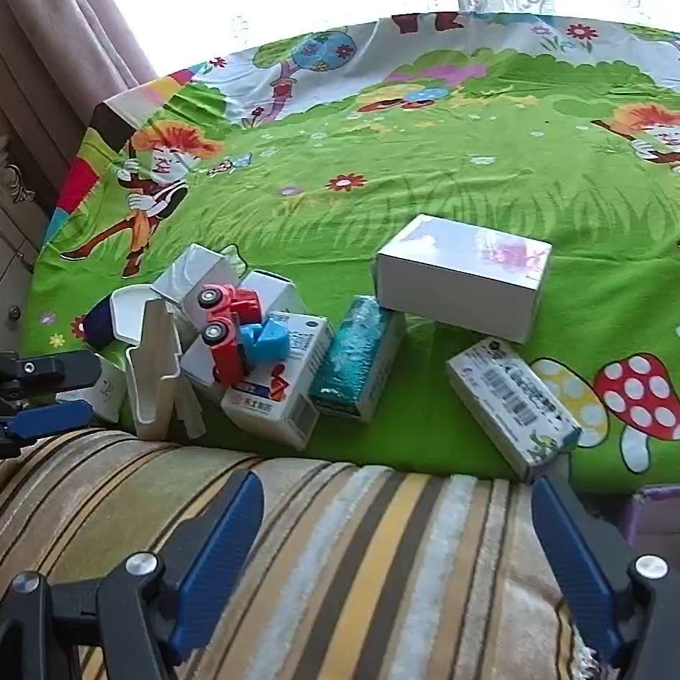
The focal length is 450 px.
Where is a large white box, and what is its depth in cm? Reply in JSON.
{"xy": [464, 277], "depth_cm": 22.1}
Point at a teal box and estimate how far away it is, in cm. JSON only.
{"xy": [360, 356], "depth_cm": 24.3}
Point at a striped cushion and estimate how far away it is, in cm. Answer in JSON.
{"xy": [356, 594], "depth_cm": 14.0}
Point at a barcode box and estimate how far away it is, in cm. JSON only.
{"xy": [511, 407], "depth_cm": 21.0}
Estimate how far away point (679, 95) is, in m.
0.39
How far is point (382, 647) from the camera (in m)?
0.12
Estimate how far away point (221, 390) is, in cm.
24.0
